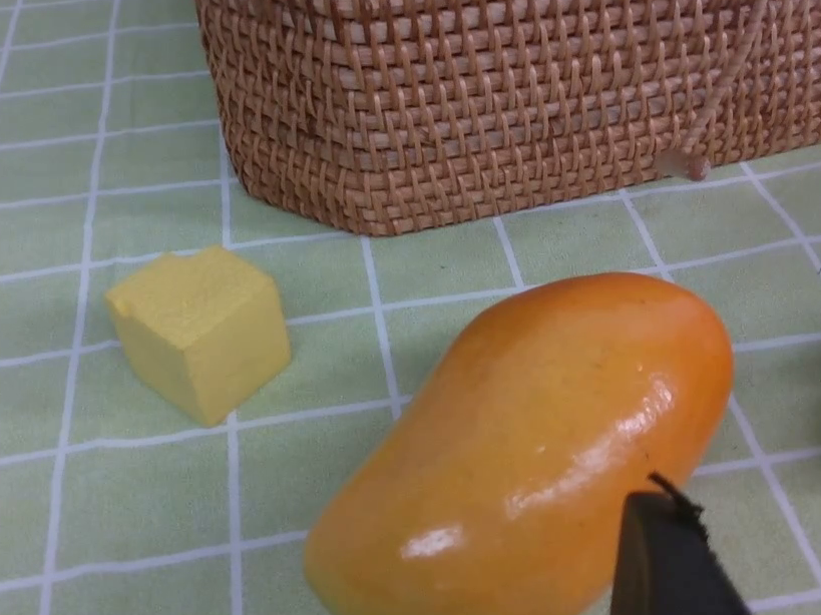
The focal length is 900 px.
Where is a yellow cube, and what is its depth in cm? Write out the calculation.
Pixel: (194, 306)
Opposite edges: (149, 262), (257, 389)
Size in the image = sqrt((257 - 149)**2 + (389 - 262)**2) = 167 px
Actual size ~ 4.9 cm
Depth = focal length * actual size / size in the image = 900 * 4.9 / 167 = 26.4 cm
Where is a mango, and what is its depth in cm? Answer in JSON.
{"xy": [568, 402], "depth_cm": 20.3}
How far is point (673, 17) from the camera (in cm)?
29.4
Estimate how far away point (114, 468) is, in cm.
26.0
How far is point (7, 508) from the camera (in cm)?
25.2
